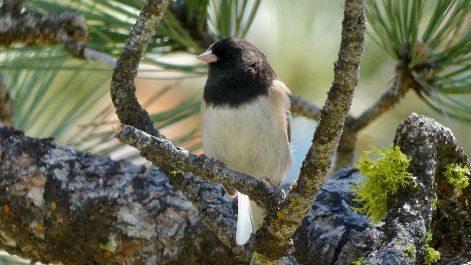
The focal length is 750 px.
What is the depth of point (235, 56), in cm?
57.4
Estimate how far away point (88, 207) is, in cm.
48.8
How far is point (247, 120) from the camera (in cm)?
54.9
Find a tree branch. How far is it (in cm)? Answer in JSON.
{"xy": [373, 114], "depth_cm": 54.8}
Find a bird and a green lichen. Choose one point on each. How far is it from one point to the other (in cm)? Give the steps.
Bird: pixel (245, 122), depth ≈ 54.9 cm
Green lichen: pixel (380, 179), depth ≈ 48.5 cm
Gap in the image plane ≈ 9.5 cm
Depth gap = 54.9 - 48.5 = 6.4 cm
Straight-line distance = sqrt(gap in the image plane^2 + depth gap^2) = sqrt(9.5^2 + 6.4^2) = 11.5 cm
